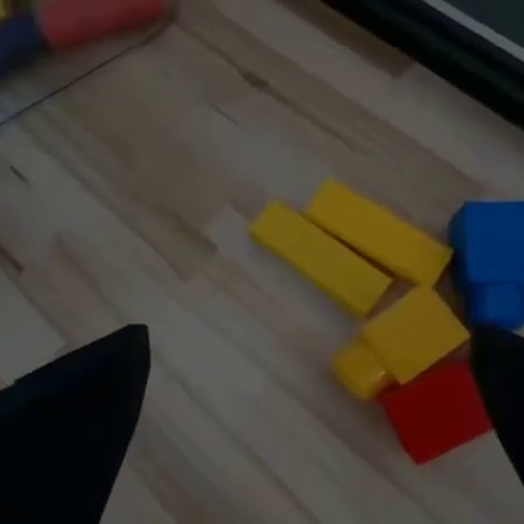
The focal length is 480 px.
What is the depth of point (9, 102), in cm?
30.7
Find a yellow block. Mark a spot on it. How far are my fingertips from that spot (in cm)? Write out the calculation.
Where the fingertips would meet: pixel (315, 344), depth ≈ 10.9 cm
Yellow block: pixel (338, 270), depth ≈ 23.8 cm
Forward = object depth - fingertip depth = 23.8 - 10.9 = 12.9 cm
Right of the fingertips ≈ 2.4 cm
Down from the fingertips ≈ -1.5 cm
Straight-line distance = √(forward² + right² + down²) = √(12.9² + 2.4² + (-1.5)²) = 13.2 cm
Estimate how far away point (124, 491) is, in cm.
24.5
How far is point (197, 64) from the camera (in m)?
0.29
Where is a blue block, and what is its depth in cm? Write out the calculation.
Position in the image: (492, 227)
Edge pixels: (494, 202), (496, 282)
Size in pixels = √((496 - 494)² + (282 - 202)²) = 80 px
True size ≈ 3.7 cm
Depth = focal length · true size / size in pixels = 480 · 3.7 / 80 = 22.2 cm
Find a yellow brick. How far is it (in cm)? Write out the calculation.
Position in the image: (412, 335)
Edge pixels: (380, 358), (448, 308)
Size in pixels = √((448 - 380)² + (358 - 308)²) = 84 px
True size ≈ 3.8 cm
Depth = focal length · true size / size in pixels = 480 · 3.8 / 84 = 21.7 cm
